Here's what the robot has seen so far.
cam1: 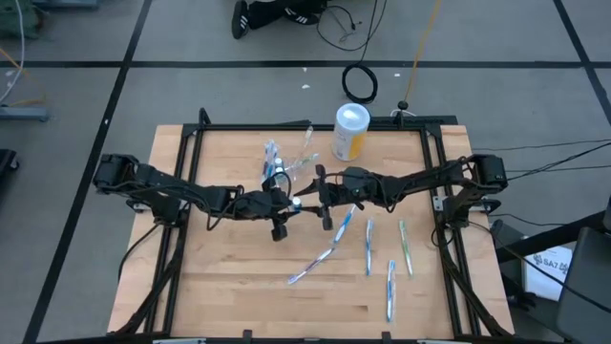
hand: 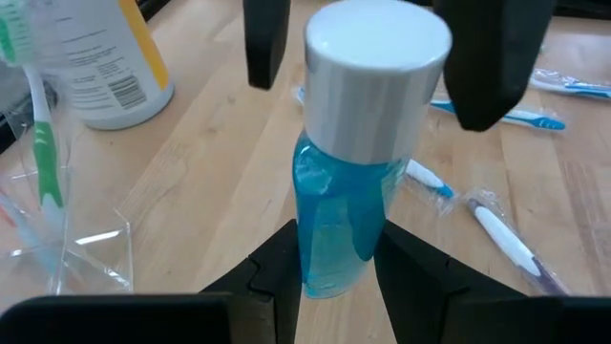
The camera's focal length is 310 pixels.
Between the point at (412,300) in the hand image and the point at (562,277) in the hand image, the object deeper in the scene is the point at (562,277) in the hand image.
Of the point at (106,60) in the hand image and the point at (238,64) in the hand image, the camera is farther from the point at (238,64) in the hand image.
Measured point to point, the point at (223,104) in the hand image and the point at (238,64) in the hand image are 7.6 cm apart.
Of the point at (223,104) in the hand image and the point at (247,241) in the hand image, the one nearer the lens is the point at (247,241) in the hand image.
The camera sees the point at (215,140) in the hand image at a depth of 31.3 cm.
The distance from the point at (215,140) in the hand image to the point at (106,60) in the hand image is 11.6 cm.
